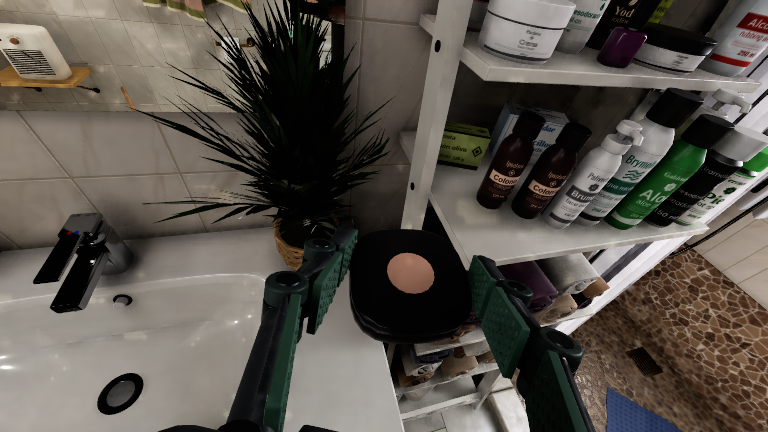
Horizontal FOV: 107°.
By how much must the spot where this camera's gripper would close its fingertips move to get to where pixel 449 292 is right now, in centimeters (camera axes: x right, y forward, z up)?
(2.2, 0.0, -1.2)

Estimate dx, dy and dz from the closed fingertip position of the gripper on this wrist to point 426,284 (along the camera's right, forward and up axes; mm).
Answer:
(9, 1, -7)

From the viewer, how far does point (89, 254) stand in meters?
0.452

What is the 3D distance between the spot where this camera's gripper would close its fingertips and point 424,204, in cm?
27.3

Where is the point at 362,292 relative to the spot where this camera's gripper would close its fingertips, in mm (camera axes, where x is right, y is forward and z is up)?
(-28, -7, -10)

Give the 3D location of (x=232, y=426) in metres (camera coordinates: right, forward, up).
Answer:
(-0.024, 0.046, -0.034)

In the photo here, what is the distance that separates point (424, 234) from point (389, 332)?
0.072 meters

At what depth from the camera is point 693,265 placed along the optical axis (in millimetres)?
1286

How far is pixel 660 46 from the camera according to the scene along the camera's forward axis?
13.37 inches

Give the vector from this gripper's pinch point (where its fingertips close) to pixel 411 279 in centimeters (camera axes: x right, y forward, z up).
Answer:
(0.0, 0.2, -0.5)

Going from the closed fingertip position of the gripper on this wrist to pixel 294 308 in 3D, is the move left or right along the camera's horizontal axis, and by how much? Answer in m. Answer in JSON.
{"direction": "left", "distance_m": 0.045}

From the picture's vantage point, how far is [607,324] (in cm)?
151.0

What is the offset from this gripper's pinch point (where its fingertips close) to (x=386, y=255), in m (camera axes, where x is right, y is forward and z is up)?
(-0.015, 0.013, 0.008)

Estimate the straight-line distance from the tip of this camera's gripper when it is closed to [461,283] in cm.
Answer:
3.2

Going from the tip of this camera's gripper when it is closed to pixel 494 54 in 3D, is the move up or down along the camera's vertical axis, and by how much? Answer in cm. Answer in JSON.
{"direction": "up", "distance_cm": 19.9}

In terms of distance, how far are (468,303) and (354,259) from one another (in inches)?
2.78

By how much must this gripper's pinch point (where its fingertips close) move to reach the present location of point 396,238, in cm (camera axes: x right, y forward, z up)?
(-0.8, 2.4, 1.8)

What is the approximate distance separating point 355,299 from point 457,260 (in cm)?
7.0

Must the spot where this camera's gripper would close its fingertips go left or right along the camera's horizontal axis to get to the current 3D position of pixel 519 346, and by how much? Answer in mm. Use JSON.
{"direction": "right", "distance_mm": 37}

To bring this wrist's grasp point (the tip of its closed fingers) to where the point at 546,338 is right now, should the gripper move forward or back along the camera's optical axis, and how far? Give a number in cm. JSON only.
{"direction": "back", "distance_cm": 6.1}
